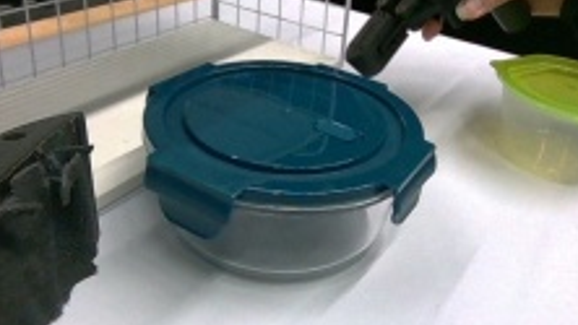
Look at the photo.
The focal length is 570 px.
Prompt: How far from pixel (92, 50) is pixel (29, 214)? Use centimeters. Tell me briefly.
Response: A string stretched from pixel (29, 214) to pixel (92, 50) would measure 46.7cm.

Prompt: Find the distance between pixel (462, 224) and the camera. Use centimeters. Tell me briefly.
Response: Along the camera's viewing axis, pixel (462, 224) is 34.3cm out.

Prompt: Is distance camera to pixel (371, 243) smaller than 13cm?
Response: no

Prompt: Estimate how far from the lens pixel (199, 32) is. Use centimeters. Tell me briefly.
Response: Measured from the camera, pixel (199, 32) is 54.8cm away.

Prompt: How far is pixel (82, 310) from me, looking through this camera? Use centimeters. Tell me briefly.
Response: The picture puts pixel (82, 310) at a depth of 26.8cm.

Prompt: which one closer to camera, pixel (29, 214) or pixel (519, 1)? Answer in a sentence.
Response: Looking at pixel (29, 214) and pixel (519, 1), the camera sits closer to pixel (29, 214).

